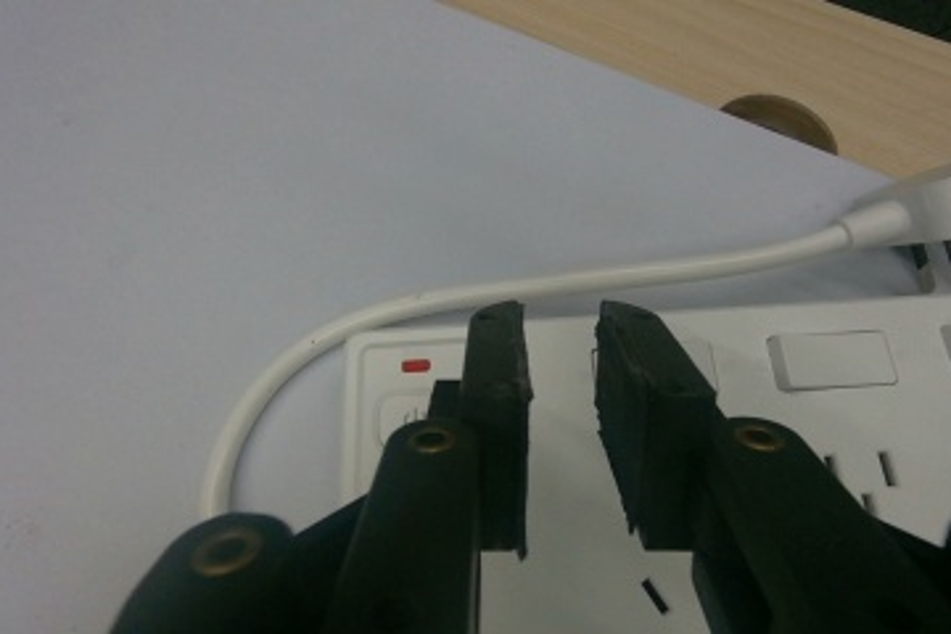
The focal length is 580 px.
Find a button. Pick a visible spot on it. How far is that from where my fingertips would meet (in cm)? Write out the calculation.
Where the fingertips would meet: pixel (554, 349), depth ≈ 11.2 cm
Button: pixel (830, 360), depth ≈ 13.9 cm
Forward = object depth - fingertip depth = 13.9 - 11.2 = 2.7 cm
Right of the fingertips ≈ 7.0 cm
Down from the fingertips ≈ 0.4 cm
Straight-line distance = √(forward² + right² + down²) = √(2.7² + 7.0² + 0.4²) = 7.5 cm
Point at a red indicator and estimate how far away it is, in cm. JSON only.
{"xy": [413, 365], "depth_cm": 14.1}
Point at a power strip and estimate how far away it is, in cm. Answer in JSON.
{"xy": [944, 445], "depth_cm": 13.2}
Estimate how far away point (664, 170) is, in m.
0.19
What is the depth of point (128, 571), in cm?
15.1
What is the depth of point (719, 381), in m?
0.14
